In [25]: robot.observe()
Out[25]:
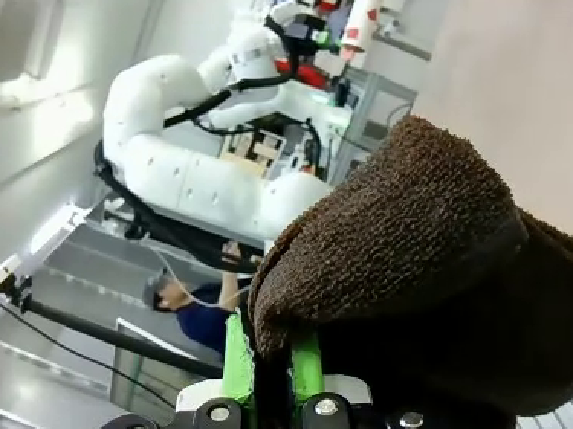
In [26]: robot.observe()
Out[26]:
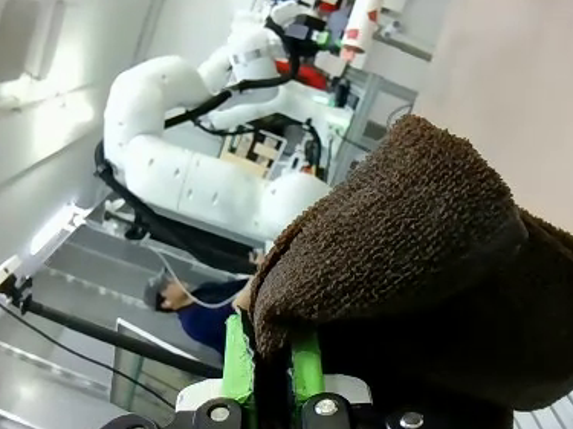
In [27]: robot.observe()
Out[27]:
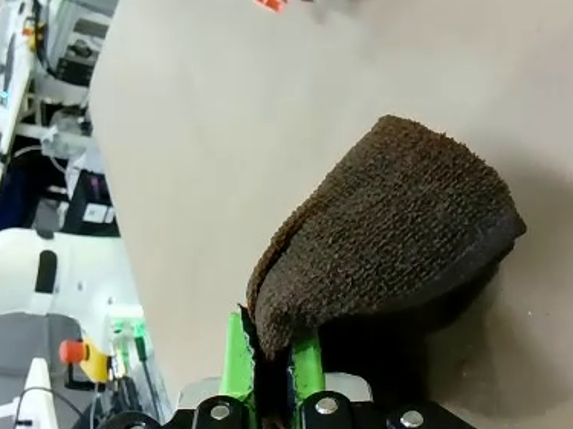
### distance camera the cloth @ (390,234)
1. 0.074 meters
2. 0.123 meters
2. 0.123 meters

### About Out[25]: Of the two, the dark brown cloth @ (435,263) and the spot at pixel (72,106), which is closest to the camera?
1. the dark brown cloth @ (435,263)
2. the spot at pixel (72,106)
1. the dark brown cloth @ (435,263)

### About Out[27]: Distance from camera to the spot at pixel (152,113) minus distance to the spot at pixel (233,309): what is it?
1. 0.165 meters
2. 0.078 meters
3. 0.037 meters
1. 0.165 meters

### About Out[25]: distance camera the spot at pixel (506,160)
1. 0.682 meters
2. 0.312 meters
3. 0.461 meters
1. 0.682 meters

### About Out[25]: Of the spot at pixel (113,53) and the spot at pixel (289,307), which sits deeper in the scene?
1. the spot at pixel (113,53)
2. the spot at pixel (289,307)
1. the spot at pixel (113,53)

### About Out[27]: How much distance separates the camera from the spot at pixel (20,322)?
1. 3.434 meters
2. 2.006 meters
1. 3.434 meters

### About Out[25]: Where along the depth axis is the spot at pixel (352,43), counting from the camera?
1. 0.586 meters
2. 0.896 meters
2. 0.896 meters

